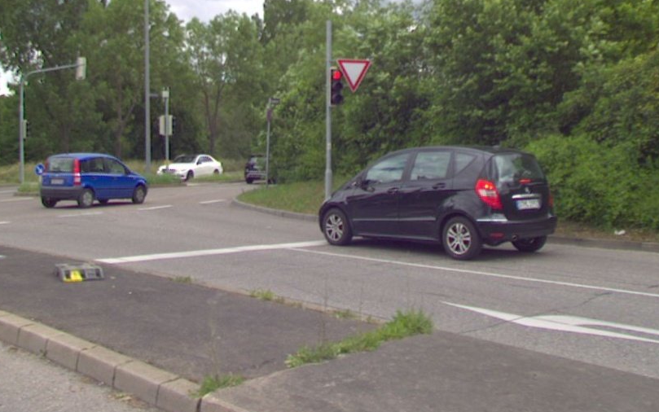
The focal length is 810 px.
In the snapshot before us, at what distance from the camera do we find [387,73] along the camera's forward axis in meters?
20.7

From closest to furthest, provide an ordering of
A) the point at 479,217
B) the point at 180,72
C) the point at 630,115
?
the point at 479,217
the point at 630,115
the point at 180,72

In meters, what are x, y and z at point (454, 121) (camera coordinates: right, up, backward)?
(2.92, 1.92, -19.12)

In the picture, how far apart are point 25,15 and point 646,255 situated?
60448 millimetres

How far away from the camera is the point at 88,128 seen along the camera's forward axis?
62377 mm

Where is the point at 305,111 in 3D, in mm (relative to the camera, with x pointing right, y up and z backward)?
(-723, 2772, -24258)

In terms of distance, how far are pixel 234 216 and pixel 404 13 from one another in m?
7.00

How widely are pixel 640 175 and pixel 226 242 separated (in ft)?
22.4

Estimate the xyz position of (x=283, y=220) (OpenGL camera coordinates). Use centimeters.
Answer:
(-106, -32, -1872)

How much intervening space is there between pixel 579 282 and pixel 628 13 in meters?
8.42

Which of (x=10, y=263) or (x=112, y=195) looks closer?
(x=10, y=263)

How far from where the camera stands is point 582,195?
1374cm

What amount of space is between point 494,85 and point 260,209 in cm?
702

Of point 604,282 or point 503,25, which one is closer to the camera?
point 604,282

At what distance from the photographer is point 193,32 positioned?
5938 centimetres

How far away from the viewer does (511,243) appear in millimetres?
12423

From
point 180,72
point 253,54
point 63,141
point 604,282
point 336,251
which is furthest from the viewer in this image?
point 63,141

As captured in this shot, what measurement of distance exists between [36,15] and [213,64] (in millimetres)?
17442

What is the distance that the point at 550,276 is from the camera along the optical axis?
31.2 feet

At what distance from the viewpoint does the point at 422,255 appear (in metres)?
11.9

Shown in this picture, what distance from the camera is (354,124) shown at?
2195cm

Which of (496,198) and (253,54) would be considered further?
(253,54)

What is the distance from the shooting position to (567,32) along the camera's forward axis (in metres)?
15.4
